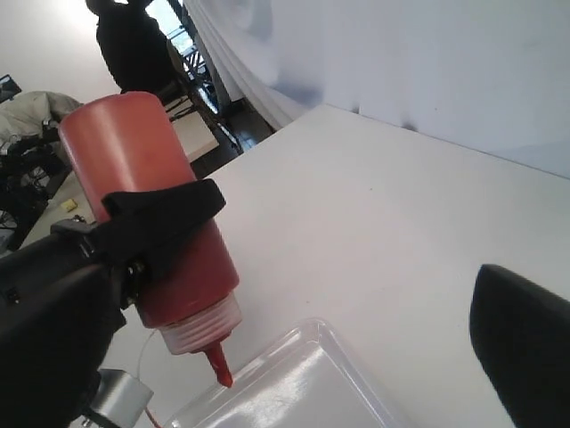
pixel of the tray	(x=313, y=384)
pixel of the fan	no fan visible
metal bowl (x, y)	no metal bowl in this image
